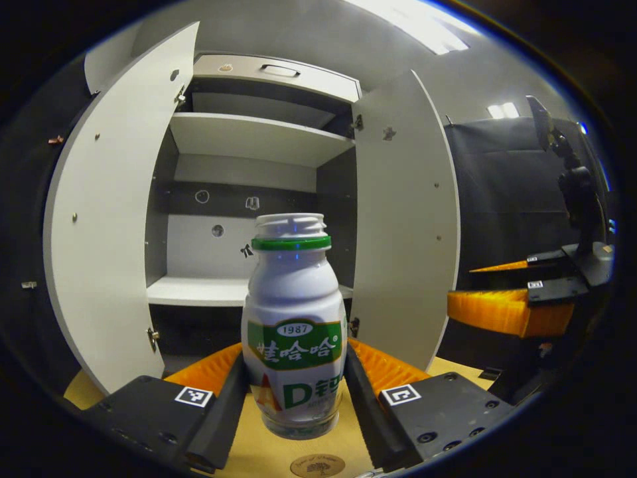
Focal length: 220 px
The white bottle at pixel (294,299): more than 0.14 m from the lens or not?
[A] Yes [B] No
[B]
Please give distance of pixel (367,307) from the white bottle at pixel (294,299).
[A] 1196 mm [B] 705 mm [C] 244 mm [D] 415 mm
[D]
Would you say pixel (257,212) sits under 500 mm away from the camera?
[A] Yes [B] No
[B]
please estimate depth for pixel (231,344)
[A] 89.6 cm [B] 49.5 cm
[B]
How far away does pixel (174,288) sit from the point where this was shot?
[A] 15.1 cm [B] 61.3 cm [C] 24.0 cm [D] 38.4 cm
[D]
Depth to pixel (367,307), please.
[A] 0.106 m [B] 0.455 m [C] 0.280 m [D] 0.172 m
[B]
